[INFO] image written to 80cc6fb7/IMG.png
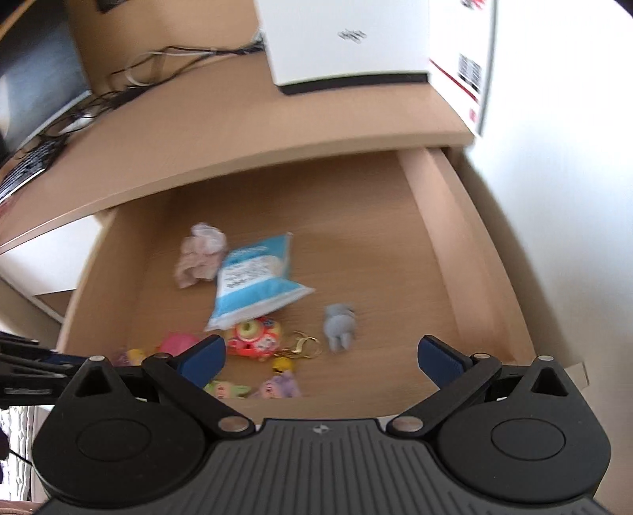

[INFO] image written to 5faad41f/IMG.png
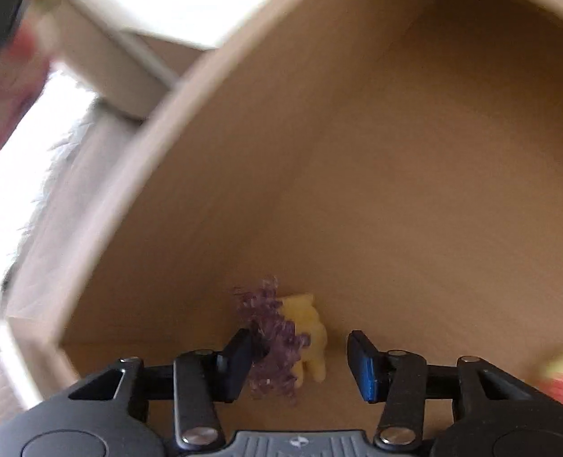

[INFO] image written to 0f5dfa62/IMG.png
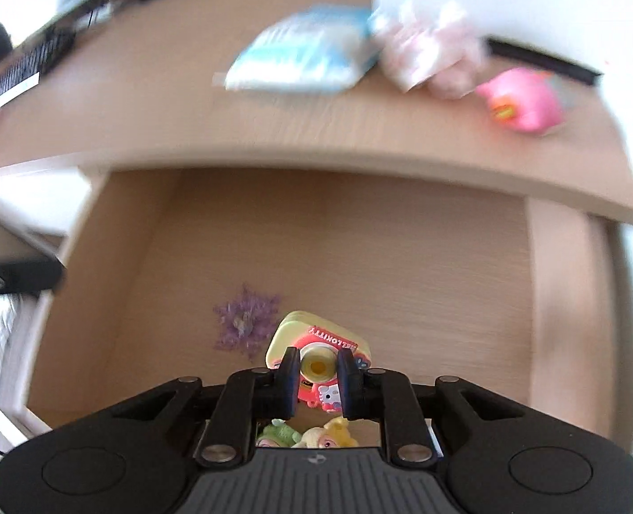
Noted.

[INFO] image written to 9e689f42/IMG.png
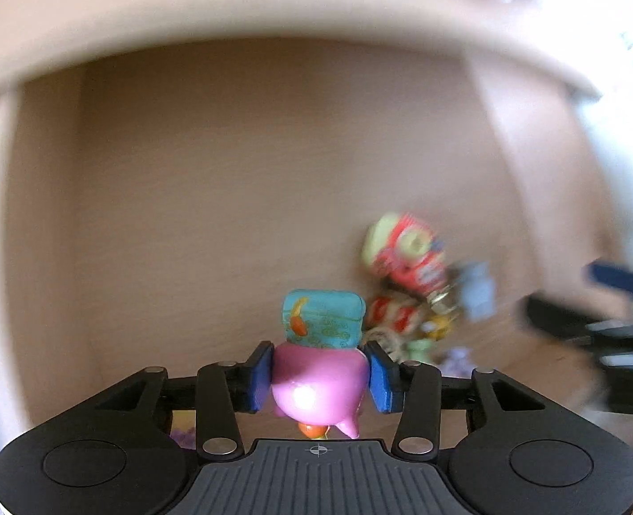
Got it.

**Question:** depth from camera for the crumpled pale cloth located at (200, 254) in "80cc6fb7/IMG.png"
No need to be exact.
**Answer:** 40 cm

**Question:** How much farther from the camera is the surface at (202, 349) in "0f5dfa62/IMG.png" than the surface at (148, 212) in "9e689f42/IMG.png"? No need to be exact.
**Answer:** 8 cm

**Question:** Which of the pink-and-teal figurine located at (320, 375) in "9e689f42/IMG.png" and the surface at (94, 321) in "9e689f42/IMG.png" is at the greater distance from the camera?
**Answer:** the surface at (94, 321) in "9e689f42/IMG.png"

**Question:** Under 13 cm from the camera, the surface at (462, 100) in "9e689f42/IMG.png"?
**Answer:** nope

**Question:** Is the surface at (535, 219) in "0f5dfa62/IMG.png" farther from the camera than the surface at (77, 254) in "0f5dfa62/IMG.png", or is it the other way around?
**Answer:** the surface at (535, 219) in "0f5dfa62/IMG.png"

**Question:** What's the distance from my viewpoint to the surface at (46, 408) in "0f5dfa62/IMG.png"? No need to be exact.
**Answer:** 20 cm

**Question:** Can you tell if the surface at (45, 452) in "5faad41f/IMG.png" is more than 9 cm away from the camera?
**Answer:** nope

